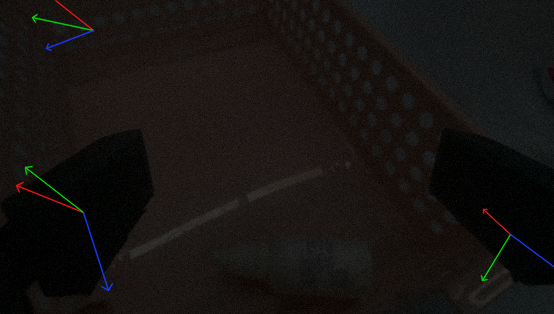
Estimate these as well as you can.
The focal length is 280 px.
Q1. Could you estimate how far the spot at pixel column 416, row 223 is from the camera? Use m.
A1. 0.180 m.

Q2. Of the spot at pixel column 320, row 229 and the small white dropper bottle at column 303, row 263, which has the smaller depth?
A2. The small white dropper bottle at column 303, row 263.

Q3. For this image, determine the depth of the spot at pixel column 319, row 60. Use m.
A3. 0.225 m.

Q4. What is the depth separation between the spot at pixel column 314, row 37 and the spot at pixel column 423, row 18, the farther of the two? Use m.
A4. 0.100 m.

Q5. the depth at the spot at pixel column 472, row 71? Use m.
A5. 0.277 m.

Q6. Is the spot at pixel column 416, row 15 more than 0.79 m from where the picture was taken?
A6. No.

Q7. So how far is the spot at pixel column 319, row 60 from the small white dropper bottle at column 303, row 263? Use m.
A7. 0.156 m.

